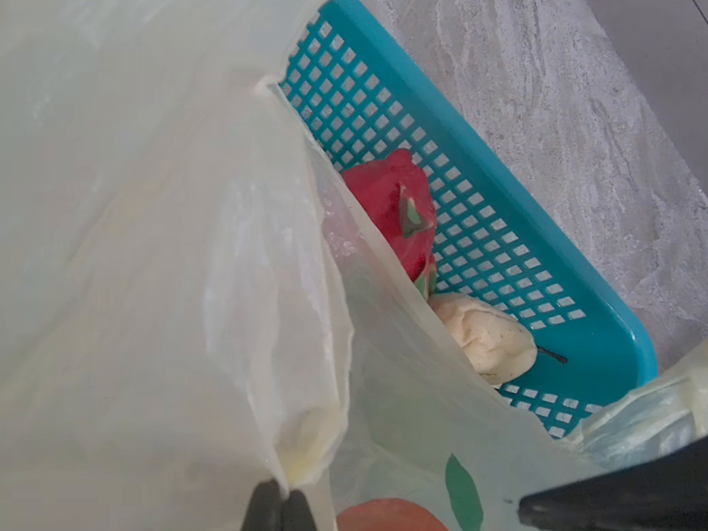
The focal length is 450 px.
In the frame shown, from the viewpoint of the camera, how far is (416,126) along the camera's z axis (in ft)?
1.02

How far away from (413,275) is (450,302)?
54mm

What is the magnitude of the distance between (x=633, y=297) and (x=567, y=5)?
28.3 cm

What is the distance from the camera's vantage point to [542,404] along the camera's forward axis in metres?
0.35

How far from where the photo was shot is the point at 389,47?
0.958 feet

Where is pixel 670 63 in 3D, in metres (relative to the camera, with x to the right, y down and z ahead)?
(0.356, -0.221, 0.575)

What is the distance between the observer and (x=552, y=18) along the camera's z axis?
48.3 centimetres

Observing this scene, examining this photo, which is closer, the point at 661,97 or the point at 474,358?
the point at 474,358

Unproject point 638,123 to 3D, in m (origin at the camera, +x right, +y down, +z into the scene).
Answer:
(0.288, -0.140, 0.517)

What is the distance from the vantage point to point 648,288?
1.588ft

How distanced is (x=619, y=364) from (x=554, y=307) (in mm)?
47

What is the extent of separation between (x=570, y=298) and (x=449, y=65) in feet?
0.69

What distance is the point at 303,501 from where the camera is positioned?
8.7 cm

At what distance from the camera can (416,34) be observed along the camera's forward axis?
15.72 inches

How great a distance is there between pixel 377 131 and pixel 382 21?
0.12 meters

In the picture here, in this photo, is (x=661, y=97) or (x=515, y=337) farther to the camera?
(x=661, y=97)

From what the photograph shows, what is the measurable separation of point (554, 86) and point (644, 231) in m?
0.16

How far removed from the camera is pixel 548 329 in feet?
1.15

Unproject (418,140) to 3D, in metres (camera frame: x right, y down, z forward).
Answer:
(0.041, -0.080, 0.315)

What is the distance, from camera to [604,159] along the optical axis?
484mm
